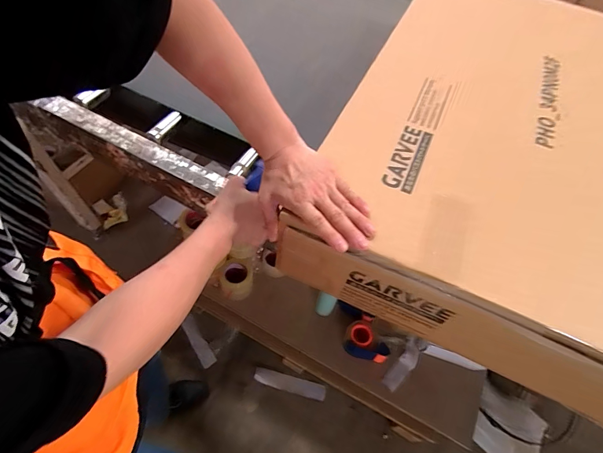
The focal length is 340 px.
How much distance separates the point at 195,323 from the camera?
1268 mm

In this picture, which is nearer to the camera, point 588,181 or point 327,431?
point 588,181

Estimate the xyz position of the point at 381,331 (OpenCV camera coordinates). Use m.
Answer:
(0.275, 0.360, 1.180)

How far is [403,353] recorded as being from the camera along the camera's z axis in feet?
3.74

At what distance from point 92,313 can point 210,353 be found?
96.9 cm

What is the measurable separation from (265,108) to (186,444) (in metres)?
1.10

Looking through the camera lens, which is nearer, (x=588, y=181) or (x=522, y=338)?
(x=522, y=338)

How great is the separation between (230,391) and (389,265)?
3.181 ft

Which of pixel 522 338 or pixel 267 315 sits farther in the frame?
pixel 267 315

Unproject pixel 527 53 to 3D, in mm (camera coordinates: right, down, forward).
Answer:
(571, -438, 871)

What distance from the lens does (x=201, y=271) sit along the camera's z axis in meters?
0.42

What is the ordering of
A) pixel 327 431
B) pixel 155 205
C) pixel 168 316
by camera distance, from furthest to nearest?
pixel 155 205
pixel 327 431
pixel 168 316

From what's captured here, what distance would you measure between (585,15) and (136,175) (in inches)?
42.18

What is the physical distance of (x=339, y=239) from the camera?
0.40 metres

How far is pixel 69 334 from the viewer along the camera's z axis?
31.9 cm

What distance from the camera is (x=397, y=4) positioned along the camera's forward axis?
1.05 meters

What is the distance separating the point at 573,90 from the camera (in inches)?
25.89

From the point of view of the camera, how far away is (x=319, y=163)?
1.462ft

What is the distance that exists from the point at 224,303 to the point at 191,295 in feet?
2.80

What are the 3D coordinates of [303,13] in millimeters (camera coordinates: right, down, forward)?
(7, -719, 1165)

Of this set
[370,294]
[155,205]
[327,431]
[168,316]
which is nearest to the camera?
[168,316]

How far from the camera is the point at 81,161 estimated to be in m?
1.15

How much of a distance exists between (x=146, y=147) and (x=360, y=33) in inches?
31.17
